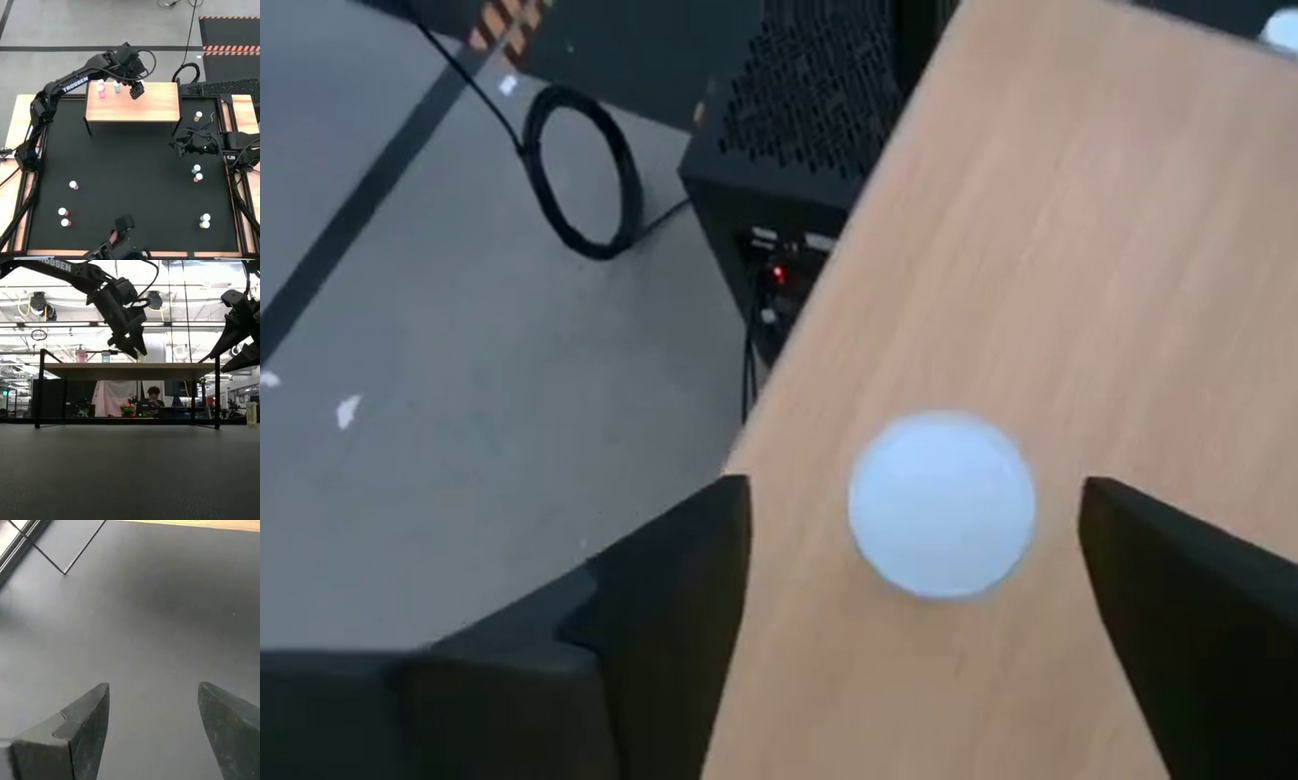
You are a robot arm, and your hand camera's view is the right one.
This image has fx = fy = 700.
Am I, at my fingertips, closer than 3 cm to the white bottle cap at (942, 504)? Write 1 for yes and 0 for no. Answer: 1
